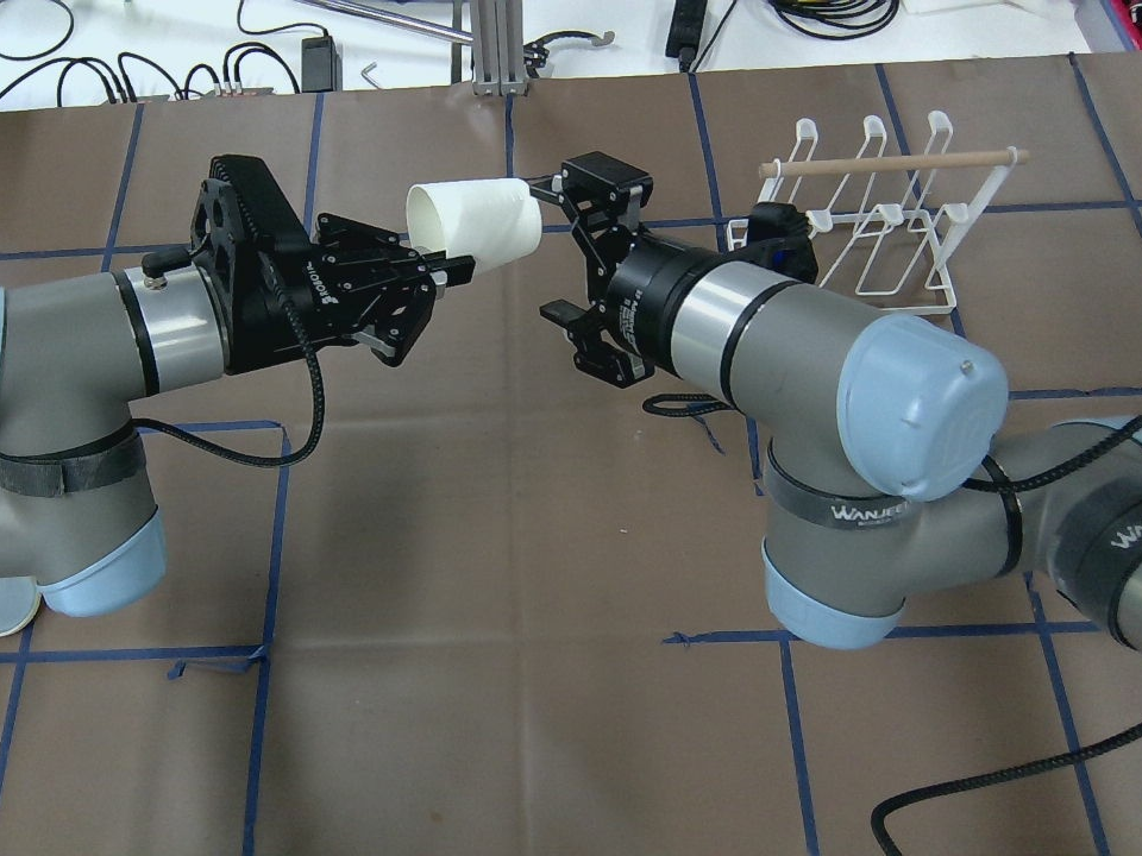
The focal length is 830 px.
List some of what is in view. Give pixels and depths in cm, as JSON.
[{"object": "aluminium frame post", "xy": [497, 25], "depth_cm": 97.3}, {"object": "white wire cup rack", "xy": [924, 203], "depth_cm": 92.3}, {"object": "black power adapter", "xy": [321, 62], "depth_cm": 120.3}]
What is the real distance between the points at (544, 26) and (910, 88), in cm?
51.3
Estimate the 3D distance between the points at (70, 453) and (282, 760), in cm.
41.8
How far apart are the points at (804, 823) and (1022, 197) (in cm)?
73.8
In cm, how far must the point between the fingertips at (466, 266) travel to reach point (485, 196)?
5.1
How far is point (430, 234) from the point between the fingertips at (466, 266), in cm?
6.6
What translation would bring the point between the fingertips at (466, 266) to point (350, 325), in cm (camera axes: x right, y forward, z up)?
-7.1, -7.4, -5.1
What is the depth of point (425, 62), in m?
1.215
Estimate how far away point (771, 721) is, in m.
0.748
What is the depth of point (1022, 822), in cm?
70.5
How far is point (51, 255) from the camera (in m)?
1.009
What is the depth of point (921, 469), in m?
0.360
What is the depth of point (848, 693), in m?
0.749
